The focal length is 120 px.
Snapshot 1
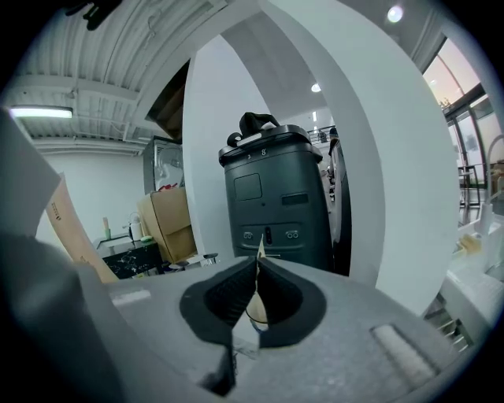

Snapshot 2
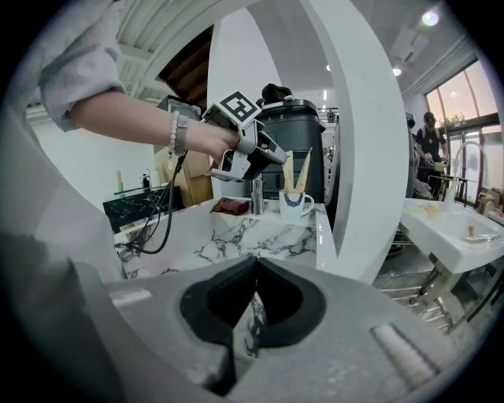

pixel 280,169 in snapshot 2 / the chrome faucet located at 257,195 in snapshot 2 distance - 38.9 cm
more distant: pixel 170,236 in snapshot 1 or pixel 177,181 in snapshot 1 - Pixel 177,181 in snapshot 1
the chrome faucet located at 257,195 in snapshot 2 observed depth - 41.7 cm
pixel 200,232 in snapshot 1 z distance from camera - 69.8 cm
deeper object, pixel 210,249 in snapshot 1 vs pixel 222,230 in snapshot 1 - Pixel 222,230 in snapshot 1
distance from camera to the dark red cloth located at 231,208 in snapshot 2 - 45.6 cm
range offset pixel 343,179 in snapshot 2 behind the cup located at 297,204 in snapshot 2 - 12.1 cm
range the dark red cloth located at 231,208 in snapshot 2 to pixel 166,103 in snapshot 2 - 172.8 cm
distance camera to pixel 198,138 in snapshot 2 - 16.6 cm
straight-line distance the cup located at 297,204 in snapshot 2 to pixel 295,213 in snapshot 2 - 3.0 cm
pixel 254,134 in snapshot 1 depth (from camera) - 50.2 cm
